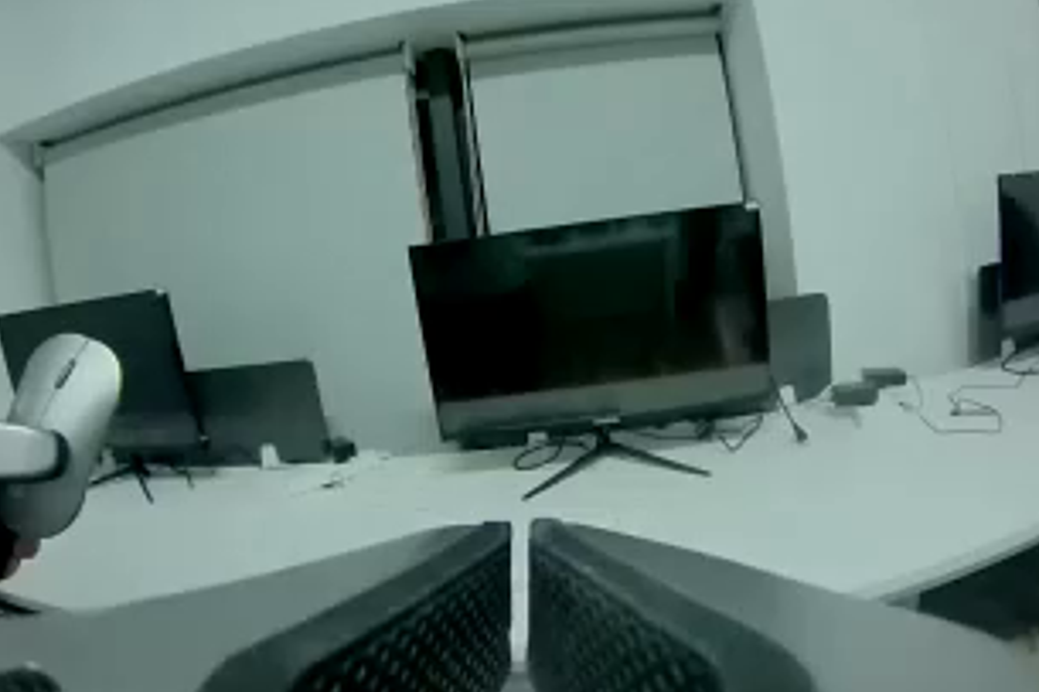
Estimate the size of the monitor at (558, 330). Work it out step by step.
Real span ≈ 59.9 cm
Edges: (425, 347), (763, 305)
Span in pixels = sqrt((763 - 425)^2 + (347 - 305)^2) = 341 px
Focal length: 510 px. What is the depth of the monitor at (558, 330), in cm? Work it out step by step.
Depth = focal length * real span / span in pixels = 510 * 59.9 / 341 = 89.6 cm
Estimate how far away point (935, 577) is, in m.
0.482
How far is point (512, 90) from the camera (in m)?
1.286
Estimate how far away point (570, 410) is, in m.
0.902
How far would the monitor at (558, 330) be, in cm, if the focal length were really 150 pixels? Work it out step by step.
Depth = focal length * real span / span in pixels = 150 * 59.9 / 341 = 26.3 cm
